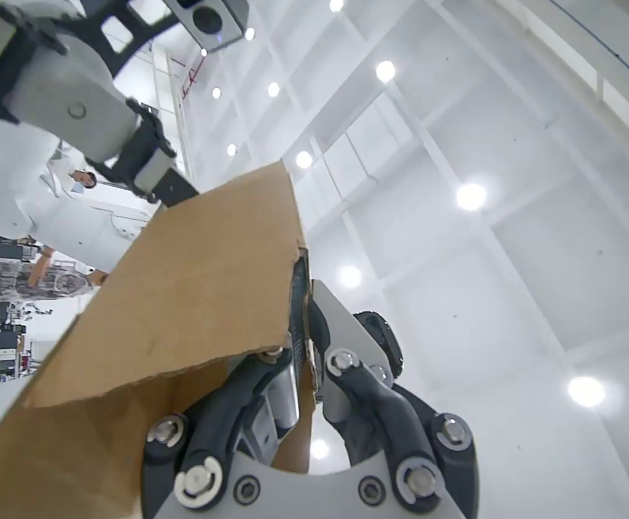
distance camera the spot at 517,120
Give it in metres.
4.52
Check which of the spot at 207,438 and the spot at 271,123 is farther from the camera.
spot at 271,123
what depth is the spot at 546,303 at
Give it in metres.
4.20
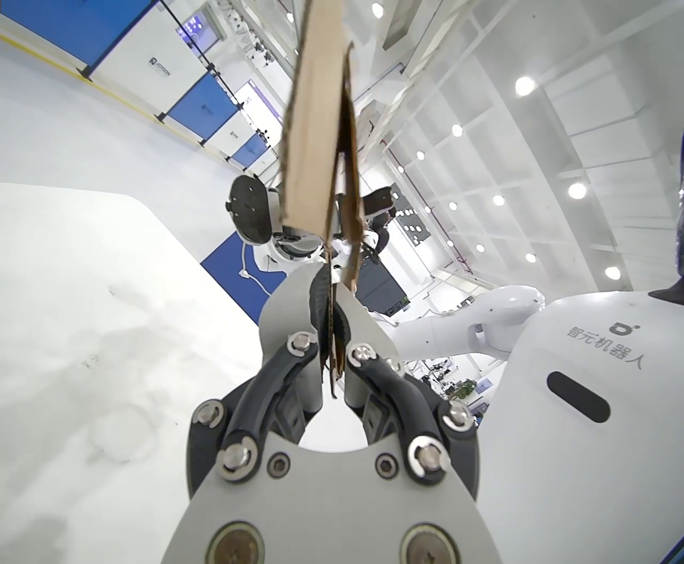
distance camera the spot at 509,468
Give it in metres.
0.26
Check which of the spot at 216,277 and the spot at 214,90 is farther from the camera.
spot at 214,90
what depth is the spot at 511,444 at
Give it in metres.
0.27
